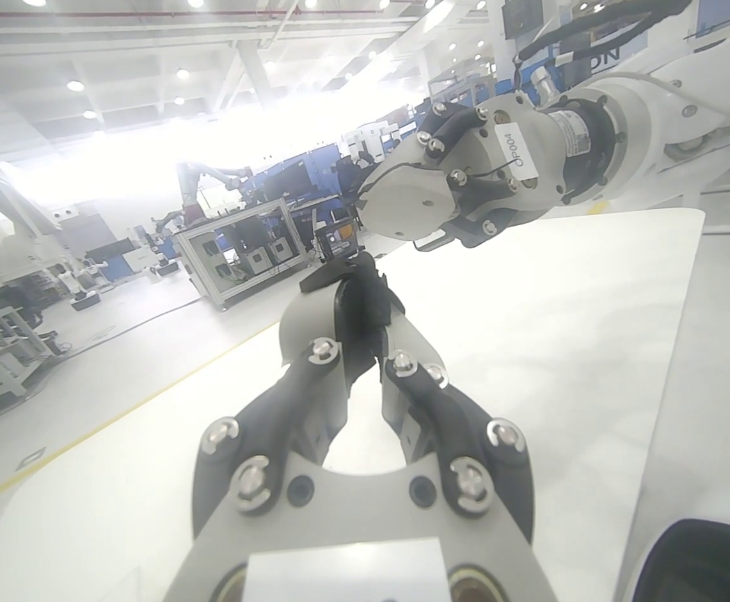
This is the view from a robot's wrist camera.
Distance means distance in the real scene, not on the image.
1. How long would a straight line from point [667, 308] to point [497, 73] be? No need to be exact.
705 cm
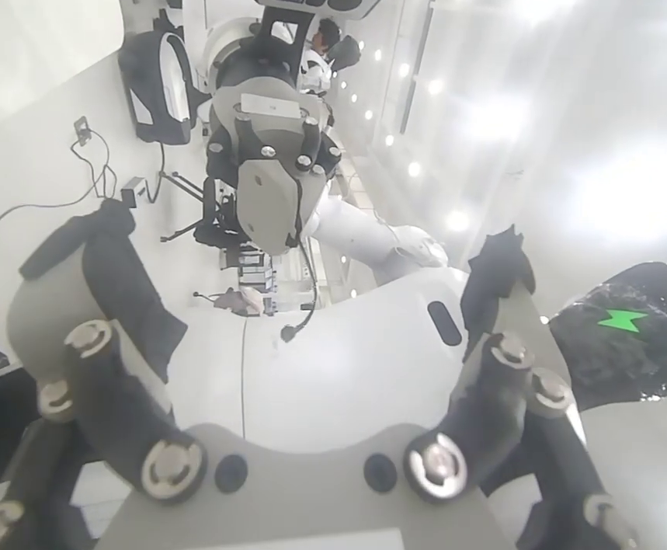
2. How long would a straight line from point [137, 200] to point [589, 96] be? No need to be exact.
483 cm
